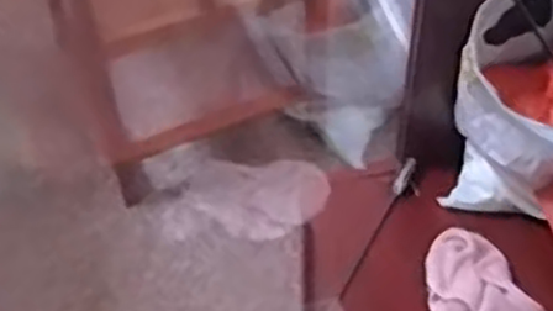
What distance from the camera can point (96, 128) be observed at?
1696 mm

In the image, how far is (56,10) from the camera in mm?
1761

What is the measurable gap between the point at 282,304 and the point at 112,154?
429 millimetres

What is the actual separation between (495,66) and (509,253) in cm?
18.8

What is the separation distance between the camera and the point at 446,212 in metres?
0.900

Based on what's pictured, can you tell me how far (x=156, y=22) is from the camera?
136.3 centimetres

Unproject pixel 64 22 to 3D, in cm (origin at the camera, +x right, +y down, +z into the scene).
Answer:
(-43.0, -27.1, 175.4)

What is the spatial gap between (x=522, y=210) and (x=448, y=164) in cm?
10.0

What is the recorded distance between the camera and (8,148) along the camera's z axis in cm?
169.7

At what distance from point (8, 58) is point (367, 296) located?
1.164 m

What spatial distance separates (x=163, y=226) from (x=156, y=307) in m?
0.151

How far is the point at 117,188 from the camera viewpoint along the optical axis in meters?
1.623

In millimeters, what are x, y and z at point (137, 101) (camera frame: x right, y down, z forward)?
(-287, -113, 1798)

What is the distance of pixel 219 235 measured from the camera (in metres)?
1.525

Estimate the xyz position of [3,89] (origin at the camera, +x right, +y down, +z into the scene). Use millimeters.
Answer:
(-550, -134, 1751)

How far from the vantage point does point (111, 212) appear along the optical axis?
5.250ft

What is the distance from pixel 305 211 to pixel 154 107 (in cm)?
96.2

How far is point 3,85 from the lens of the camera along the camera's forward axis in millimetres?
1755
